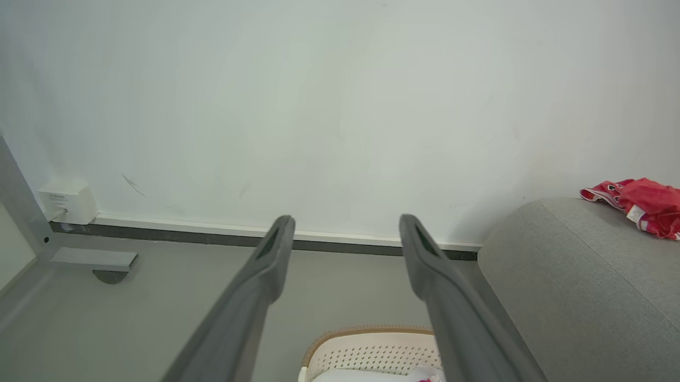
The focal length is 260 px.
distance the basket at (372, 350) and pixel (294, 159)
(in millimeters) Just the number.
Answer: 432
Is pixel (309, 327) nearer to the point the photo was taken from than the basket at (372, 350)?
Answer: No
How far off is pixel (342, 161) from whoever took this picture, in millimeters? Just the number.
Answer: 625
